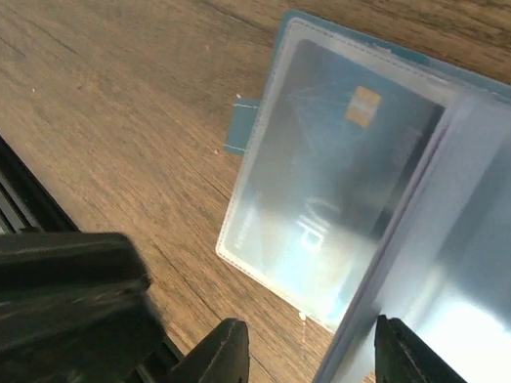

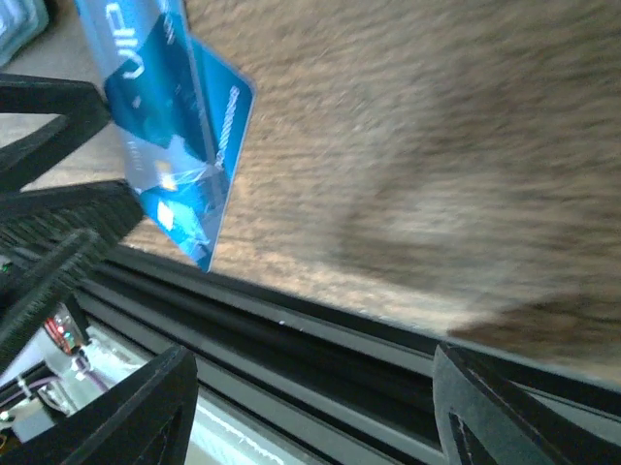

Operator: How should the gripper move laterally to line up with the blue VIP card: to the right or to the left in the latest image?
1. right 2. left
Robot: 2
